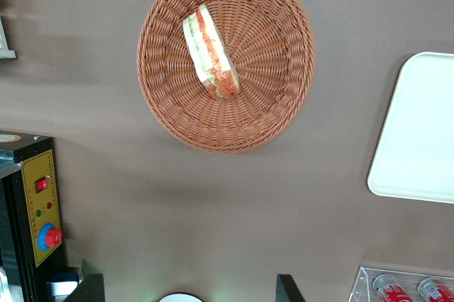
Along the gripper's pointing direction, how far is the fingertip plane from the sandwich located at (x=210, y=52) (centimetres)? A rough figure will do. Something like 33 centimetres.
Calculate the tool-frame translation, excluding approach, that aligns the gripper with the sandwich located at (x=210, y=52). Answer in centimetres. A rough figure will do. The sideways and vertical offset from the gripper's axis to the sandwich located at (x=210, y=52) is 1 centimetre right and 21 centimetres up.
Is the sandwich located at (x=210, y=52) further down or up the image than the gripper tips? In the image, the sandwich located at (x=210, y=52) appears further up.
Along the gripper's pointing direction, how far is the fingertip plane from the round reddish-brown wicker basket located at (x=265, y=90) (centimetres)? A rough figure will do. Something like 40 centimetres.
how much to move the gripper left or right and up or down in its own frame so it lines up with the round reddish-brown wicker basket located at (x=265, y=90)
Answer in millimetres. Move the gripper 107 millimetres right and 160 millimetres up.
